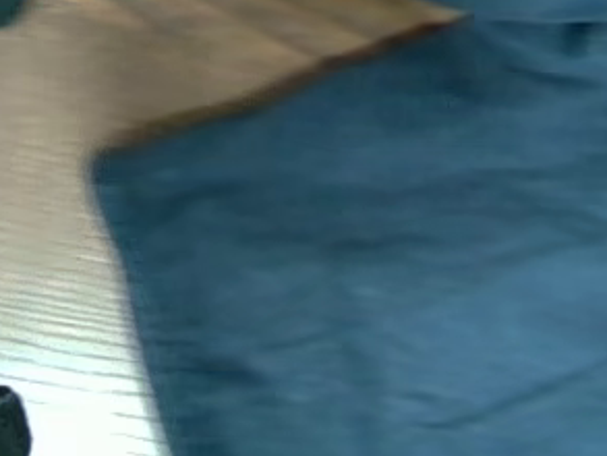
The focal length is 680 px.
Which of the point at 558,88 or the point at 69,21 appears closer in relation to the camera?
the point at 69,21

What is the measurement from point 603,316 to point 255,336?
15.2 centimetres

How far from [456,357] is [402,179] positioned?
0.076m

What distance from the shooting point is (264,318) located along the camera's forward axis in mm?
261

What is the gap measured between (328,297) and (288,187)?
0.149 ft

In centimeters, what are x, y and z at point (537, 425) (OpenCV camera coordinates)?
(9.9, 8.3, 28.2)

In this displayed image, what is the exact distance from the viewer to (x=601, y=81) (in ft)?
0.951

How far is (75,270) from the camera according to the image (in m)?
0.248

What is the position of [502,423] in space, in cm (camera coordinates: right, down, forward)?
(8.3, 8.1, 28.0)

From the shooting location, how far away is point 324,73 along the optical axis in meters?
0.266

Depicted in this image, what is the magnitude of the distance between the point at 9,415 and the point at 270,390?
17.2cm

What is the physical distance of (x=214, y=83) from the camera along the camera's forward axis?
0.257 metres

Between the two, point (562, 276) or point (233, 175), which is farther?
point (562, 276)

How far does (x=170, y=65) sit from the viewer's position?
10.01 inches

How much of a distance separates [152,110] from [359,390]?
13.4cm

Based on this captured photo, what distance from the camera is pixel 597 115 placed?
28.9 cm

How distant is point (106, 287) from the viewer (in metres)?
0.250

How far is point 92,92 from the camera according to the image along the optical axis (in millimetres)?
249

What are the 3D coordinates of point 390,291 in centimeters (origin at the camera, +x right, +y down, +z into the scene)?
(3.5, 2.5, 27.1)

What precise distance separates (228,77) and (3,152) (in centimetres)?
8.5

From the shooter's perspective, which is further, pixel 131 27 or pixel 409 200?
pixel 409 200
